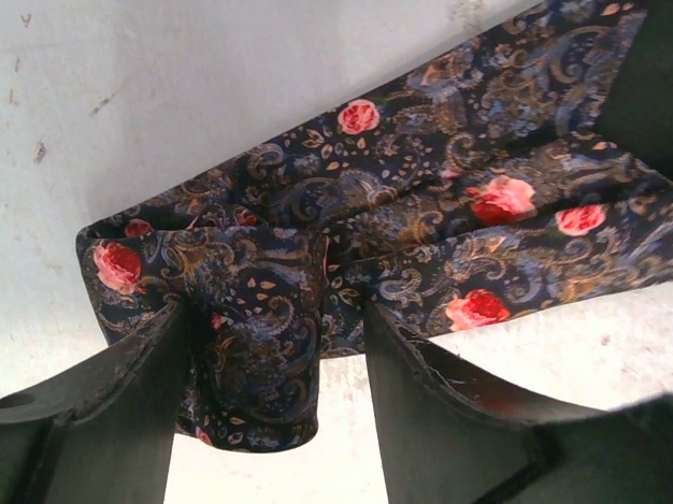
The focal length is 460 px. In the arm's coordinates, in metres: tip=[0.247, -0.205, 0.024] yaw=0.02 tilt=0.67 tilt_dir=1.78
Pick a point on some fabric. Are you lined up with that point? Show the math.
Fabric: pixel (443, 204)
Spot straight below the gripper: (279, 313)
Gap right in the image: about 0.051 m
Gap up in the image: about 0.035 m
Image right, in the arm's axes = (cos(yaw), sin(yaw)) = (cos(0.02), sin(0.02)) = (1.000, 0.020)
Image up, in the arm's axes = (-sin(yaw), cos(yaw)) = (-0.020, 1.000)
Move = gap right * image right + gap up * image up = 0.051 * (1.000, 0.020) + 0.035 * (-0.020, 1.000) = (0.050, 0.036) m
Goal = tip + move = (0.247, -0.205) + (0.050, 0.036) = (0.297, -0.169) m
Length of the move = sqrt(0.050^2 + 0.036^2) = 0.062 m
Lined up (within 0.02 m)? 0.062 >= 0.02, so no
